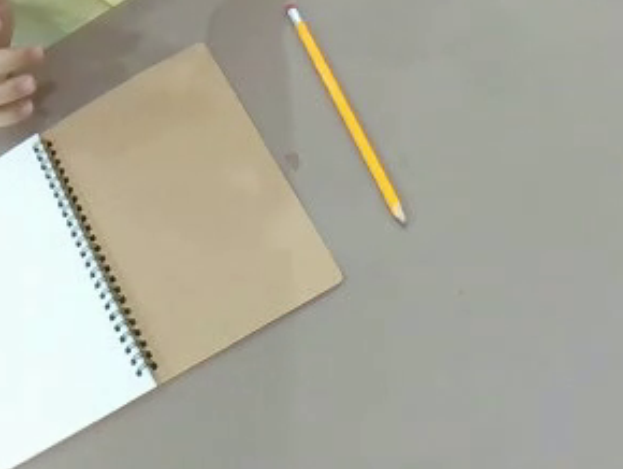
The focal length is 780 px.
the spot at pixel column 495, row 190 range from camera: 49.8 centimetres
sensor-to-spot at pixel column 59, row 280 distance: 51.6 centimetres
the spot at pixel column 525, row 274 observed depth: 48.2 centimetres
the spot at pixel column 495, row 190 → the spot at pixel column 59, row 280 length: 30.0 centimetres
